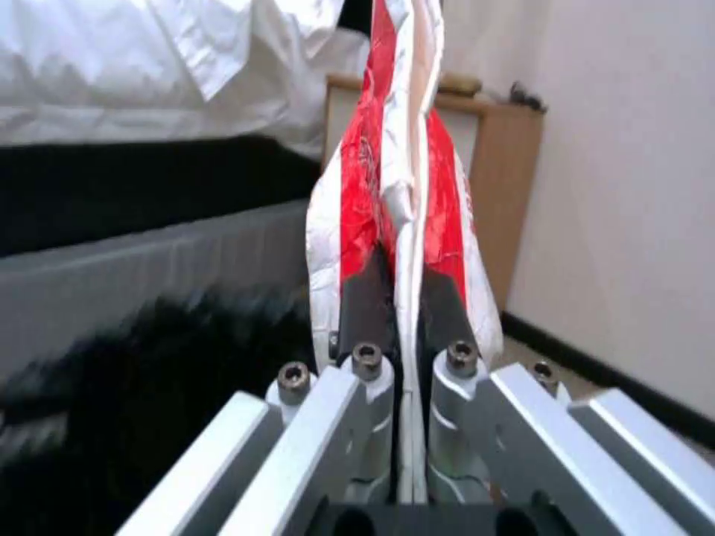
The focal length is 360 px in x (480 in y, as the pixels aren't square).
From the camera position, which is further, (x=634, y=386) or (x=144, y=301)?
(x=634, y=386)

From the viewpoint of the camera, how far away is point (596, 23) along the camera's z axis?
0.762 meters

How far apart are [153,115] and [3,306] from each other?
0.315 meters

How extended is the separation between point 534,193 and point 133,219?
884 millimetres

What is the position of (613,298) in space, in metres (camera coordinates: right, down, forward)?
(0.572, 0.050, 0.806)

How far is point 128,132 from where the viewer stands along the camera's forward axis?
604 mm

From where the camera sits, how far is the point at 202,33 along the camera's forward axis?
0.614 metres

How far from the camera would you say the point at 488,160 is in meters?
0.670

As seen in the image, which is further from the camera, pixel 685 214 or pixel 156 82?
pixel 685 214

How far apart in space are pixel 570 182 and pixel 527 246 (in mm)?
150

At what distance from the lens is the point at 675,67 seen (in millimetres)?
690

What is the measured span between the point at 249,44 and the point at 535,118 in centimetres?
59.7

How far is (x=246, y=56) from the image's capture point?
0.626m

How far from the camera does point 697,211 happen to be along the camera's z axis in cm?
69.7

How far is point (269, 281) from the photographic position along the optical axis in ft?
3.018

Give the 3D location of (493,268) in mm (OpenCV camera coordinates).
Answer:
(308, -2, 825)
